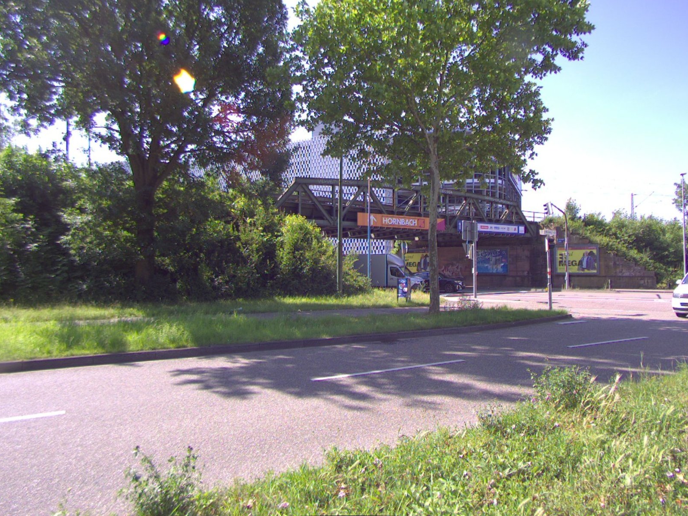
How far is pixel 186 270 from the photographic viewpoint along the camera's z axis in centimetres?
2055

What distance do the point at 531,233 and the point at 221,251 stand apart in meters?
34.0

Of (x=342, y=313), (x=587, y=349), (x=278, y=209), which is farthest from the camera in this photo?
(x=278, y=209)

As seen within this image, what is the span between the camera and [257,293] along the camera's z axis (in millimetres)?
20914

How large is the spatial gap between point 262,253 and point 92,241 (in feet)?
26.6

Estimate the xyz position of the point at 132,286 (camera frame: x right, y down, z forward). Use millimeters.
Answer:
(-9483, 1209, 19151)

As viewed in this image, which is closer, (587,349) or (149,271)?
(587,349)

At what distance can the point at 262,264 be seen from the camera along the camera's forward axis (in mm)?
22368

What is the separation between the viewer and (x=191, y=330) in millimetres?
8910

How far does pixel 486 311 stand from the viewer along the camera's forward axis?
1369 centimetres

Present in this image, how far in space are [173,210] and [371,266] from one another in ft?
52.1

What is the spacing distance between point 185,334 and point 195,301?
10.2 m

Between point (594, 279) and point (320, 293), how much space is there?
3199 cm

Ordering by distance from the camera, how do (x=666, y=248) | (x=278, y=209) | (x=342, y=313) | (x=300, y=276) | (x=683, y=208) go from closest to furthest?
1. (x=342, y=313)
2. (x=300, y=276)
3. (x=278, y=209)
4. (x=666, y=248)
5. (x=683, y=208)

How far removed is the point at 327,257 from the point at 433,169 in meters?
11.3

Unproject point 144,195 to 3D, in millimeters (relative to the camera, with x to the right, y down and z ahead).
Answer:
(-8957, -2697, 19249)

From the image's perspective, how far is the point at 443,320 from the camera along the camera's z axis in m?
11.7

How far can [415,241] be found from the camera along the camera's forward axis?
49690 mm

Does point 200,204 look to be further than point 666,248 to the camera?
No

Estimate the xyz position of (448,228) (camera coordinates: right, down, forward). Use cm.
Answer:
(969, -257, 3903)

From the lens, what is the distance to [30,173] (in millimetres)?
20600

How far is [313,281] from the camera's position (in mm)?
22552

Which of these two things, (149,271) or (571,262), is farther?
(571,262)
